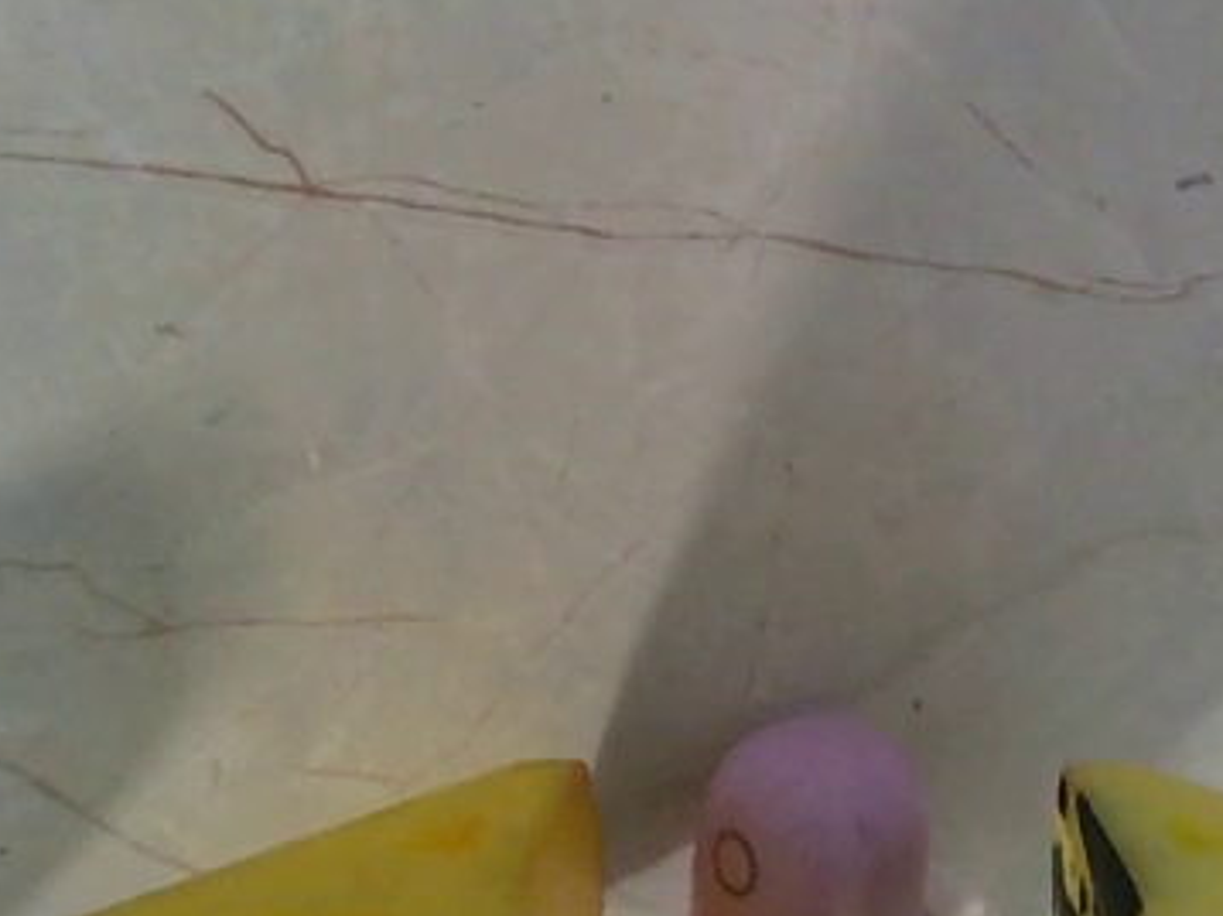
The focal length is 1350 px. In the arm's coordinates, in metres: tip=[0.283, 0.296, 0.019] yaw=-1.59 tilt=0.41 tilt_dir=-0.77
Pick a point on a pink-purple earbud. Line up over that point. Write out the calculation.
Pink-purple earbud: pixel (811, 883)
Spot straight below the gripper: (825, 832)
Gap right in the image ≈ -0.003 m
Gap up in the image ≈ 0.000 m
Image right, in the arm's axes = (cos(yaw), sin(yaw)) = (cos(-1.59), sin(-1.59)) = (-0.019, -1.000)
Image up, in the arm's axes = (-sin(yaw), cos(yaw)) = (1.000, -0.019)
Move = gap right × image right + gap up × image up = -0.003 × (-0.019, -1.000) + 0.000 × (1.000, -0.019) = (0.000, 0.003) m
Target = tip + move = (0.283, 0.296) + (0.000, 0.003) = (0.283, 0.299) m
Length of the move = √(0.000² + 0.003²) = 0.003 m
Lined up before the move (within 0.02 m)? 0.003 < 0.02, so yes
